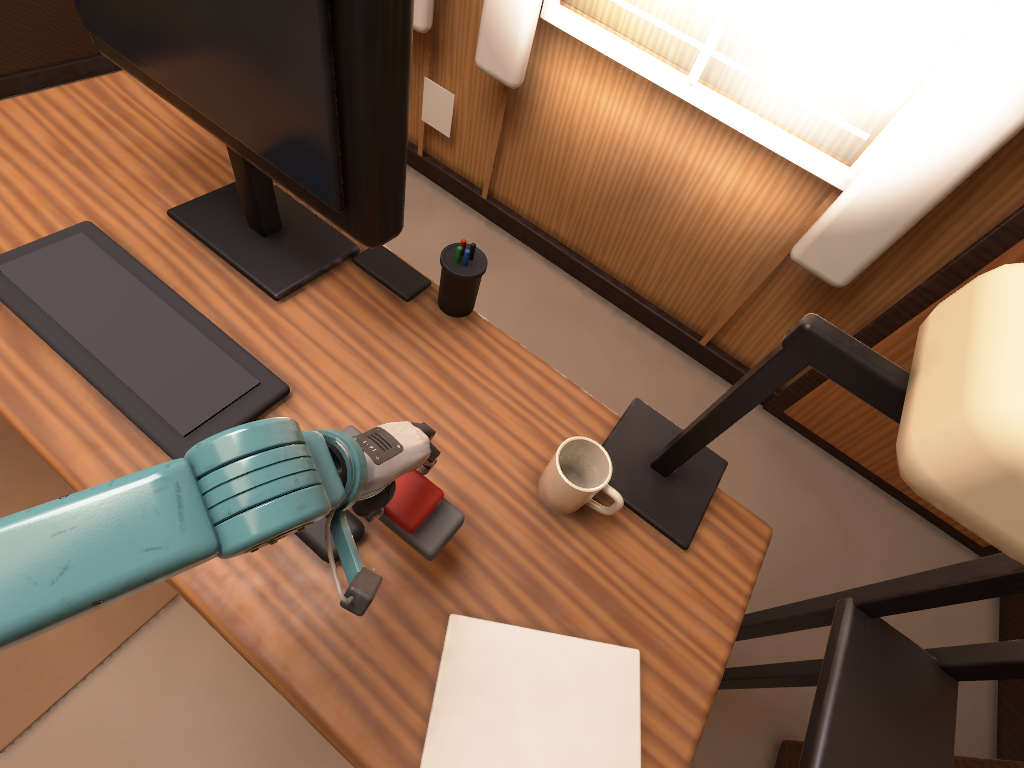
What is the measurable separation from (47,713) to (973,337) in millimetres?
1614

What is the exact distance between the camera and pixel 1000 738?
138.0 centimetres

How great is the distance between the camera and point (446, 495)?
25.76 inches

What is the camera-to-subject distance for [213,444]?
0.270 metres

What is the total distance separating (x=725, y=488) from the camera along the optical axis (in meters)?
1.648

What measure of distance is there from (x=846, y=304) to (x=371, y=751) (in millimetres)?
1695

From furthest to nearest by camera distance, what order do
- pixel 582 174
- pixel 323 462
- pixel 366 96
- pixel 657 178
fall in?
pixel 582 174 > pixel 657 178 > pixel 366 96 > pixel 323 462

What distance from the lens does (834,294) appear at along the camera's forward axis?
1524 mm

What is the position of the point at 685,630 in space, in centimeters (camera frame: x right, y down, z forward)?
(22.5, 32.0, 62.8)

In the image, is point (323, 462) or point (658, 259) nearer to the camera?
point (323, 462)

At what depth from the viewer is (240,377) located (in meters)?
0.654

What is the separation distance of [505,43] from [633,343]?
110.3 centimetres

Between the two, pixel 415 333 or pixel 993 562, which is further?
pixel 415 333

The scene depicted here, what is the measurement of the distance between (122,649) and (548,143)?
1.909 metres

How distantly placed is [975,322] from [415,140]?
2.177 metres

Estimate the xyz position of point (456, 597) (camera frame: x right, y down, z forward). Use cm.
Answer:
(-6.7, 25.9, 58.9)

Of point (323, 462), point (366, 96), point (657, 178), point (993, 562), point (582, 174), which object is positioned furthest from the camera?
point (582, 174)

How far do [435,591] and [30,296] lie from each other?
2.190 ft

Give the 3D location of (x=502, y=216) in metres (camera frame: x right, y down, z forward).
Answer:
(-0.040, -0.713, 2.063)

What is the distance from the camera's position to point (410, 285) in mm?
825

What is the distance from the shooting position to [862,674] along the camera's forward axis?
598 mm

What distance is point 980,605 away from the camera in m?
1.623

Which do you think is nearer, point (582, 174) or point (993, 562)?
point (993, 562)
